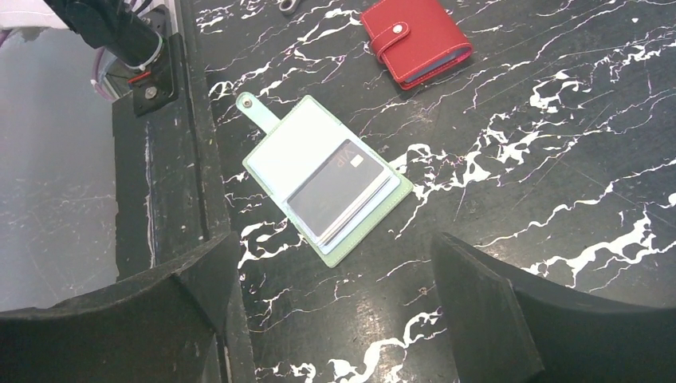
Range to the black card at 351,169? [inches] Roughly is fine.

Roughly 13 in.

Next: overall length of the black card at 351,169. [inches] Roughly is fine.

Maybe 3 in.

